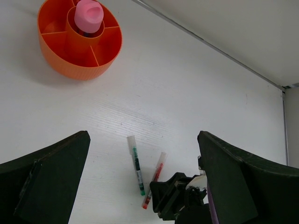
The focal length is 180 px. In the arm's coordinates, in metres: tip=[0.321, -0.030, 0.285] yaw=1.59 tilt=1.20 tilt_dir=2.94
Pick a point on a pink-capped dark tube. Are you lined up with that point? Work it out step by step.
Pink-capped dark tube: pixel (89, 14)
Where the gripper would land if it went straight down: (85, 151)
Offset right in the image ≈ -0.037 m, ignoring height (the point only appears right of the landing spot because of the viewpoint)
Offset up in the image ≈ 0.198 m
Image right, in the arm's axes = (cos(yaw), sin(yaw)) = (cos(1.59), sin(1.59)) = (-0.019, 1.000)
Image up, in the arm's axes = (-sin(yaw), cos(yaw)) = (-1.000, -0.019)
Move = offset right * image right + offset up * image up = -0.037 * (-0.019, 1.000) + 0.198 * (-1.000, -0.019) = (-0.197, -0.041) m
New position = tip + move = (0.321, -0.030) + (-0.197, -0.041) = (0.124, -0.071) m
Length of the move = sqrt((-0.197)^2 + (-0.041)^2) = 0.201 m
Lined up (within 0.02 m)? 0.201 >= 0.02, so no
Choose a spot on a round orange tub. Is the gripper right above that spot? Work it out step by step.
Round orange tub: pixel (80, 39)
Where the gripper would land if it went straight down: (85, 151)
Offset right in the image ≈ -0.043 m
Offset up in the image ≈ 0.181 m
Image right, in the arm's axes = (cos(yaw), sin(yaw)) = (cos(1.59), sin(1.59)) = (-0.019, 1.000)
Image up, in the arm's axes = (-sin(yaw), cos(yaw)) = (-1.000, -0.019)
Move = offset right * image right + offset up * image up = -0.043 * (-0.019, 1.000) + 0.181 * (-1.000, -0.019) = (-0.180, -0.046) m
New position = tip + move = (0.321, -0.030) + (-0.180, -0.046) = (0.141, -0.076) m
Length of the move = sqrt((-0.180)^2 + (-0.046)^2) = 0.186 m
Lined up (within 0.02 m)? 0.186 >= 0.02, so no
